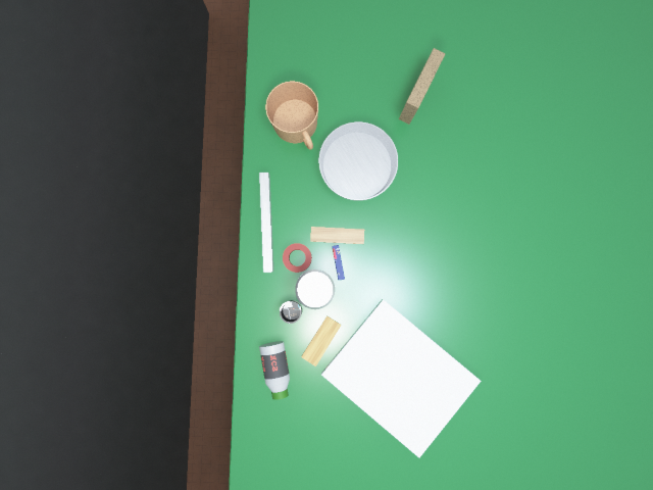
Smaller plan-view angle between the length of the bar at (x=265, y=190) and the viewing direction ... 3°
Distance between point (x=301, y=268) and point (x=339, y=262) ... 7 centimeters
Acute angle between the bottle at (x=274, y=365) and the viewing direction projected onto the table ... 10°
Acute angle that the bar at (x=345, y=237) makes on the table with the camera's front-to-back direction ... 87°
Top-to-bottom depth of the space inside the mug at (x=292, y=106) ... 7 centimeters
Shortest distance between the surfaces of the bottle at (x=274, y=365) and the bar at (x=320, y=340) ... 3 centimeters
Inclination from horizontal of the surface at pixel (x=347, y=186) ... 0°
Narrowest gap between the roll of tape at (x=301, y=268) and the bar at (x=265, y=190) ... 2 centimeters
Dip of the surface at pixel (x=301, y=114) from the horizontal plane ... 0°
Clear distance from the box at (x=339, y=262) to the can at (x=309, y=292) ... 1 centimeter
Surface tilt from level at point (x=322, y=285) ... 0°
